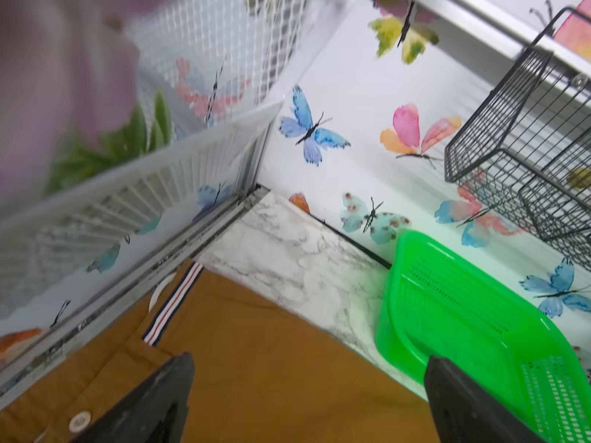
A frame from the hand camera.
[INFO] the surface at (x=52, y=301) distance to camera: 12.4 inches
[INFO] nearest pick (the surface at (x=588, y=86), the surface at (x=567, y=313)): the surface at (x=588, y=86)
[INFO] the surface at (x=479, y=227) vs the surface at (x=293, y=315) depth delta: 2.4 inches
[INFO] the surface at (x=380, y=74) distance from the surface at (x=567, y=313): 21.6 inches
[INFO] the surface at (x=578, y=400) z distance from camera: 14.9 inches
[INFO] the surface at (x=380, y=74) z-depth: 15.1 inches
